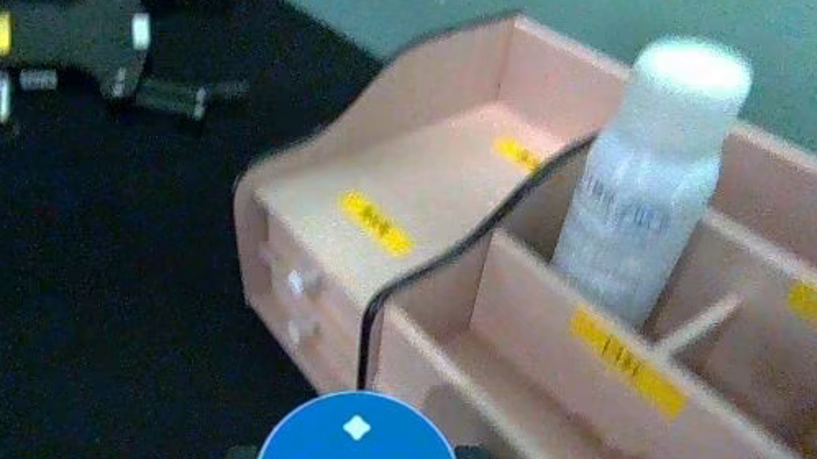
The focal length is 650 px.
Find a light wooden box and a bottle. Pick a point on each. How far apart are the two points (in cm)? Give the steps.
Light wooden box: at (670, 435), depth ≈ 23.1 cm
Bottle: at (652, 168), depth ≈ 21.6 cm
Offset across the image ≈ 9.5 cm
Depth offset = 23.1 − 21.6 = 1.5 cm
Distance = √(offset across the image² + depth offset²) = √(9.5² + 1.5²) = 9.6 cm
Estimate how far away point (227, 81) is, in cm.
59.9
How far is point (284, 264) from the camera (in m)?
0.343
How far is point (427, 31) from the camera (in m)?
0.571
